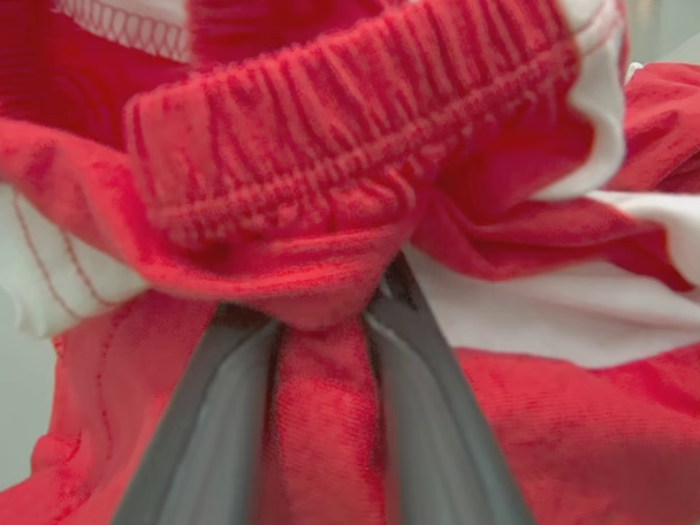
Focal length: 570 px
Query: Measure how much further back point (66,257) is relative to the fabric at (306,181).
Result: 2.1 cm
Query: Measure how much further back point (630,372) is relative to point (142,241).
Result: 2.4 cm
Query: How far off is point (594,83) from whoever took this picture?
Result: 7.7 cm
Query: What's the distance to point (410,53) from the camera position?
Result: 6.4 cm
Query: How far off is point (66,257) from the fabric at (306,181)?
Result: 4.6 cm
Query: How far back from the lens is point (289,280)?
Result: 7.0 cm
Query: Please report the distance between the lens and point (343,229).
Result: 7.0 cm
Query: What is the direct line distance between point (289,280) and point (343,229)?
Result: 0.9 cm
